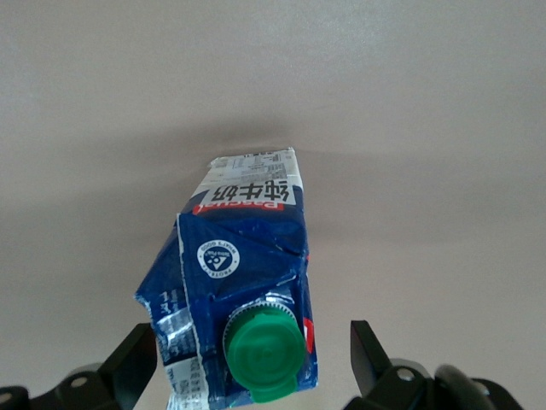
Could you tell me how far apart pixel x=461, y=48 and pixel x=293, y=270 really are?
Roughly 0.256 m.

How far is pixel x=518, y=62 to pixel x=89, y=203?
Roughly 0.404 m.

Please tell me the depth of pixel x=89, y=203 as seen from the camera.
Roughly 0.317 m.

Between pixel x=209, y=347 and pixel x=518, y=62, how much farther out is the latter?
Roughly 0.151 m.

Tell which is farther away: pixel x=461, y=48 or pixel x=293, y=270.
Pixel x=461, y=48.

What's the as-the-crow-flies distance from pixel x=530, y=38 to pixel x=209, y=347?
Roughly 0.334 m.

